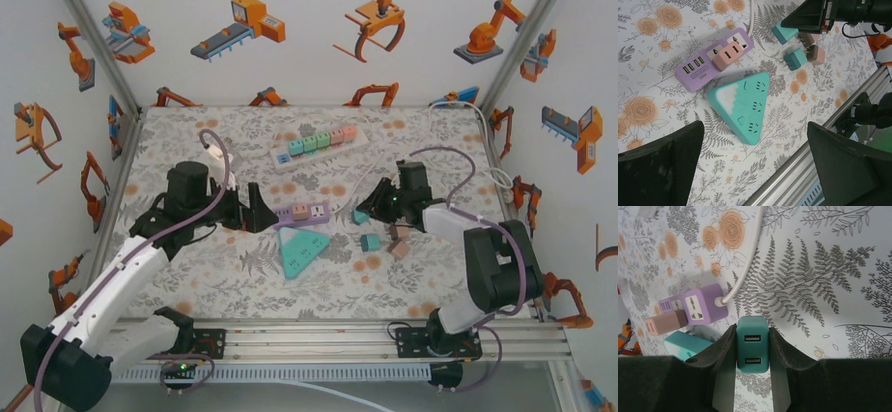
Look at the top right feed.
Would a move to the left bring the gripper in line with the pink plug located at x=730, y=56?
yes
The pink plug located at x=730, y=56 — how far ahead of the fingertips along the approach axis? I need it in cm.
around 14.7 centimeters
